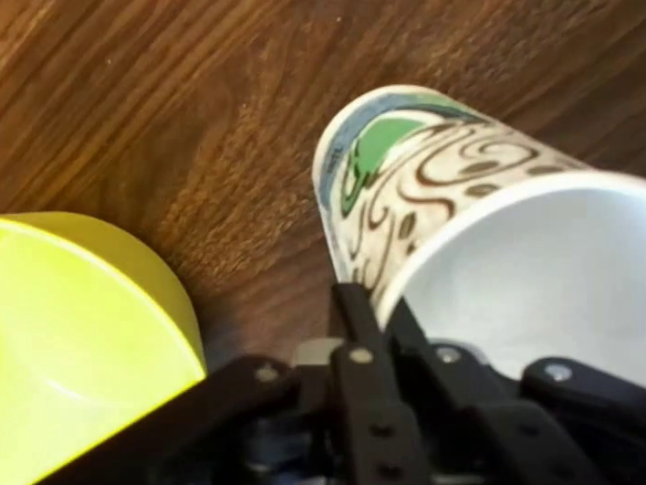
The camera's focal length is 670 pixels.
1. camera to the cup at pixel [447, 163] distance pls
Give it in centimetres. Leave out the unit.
17.1
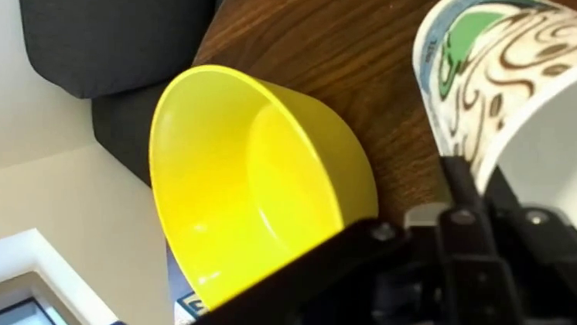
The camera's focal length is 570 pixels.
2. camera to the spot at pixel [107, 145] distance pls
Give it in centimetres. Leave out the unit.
175.6
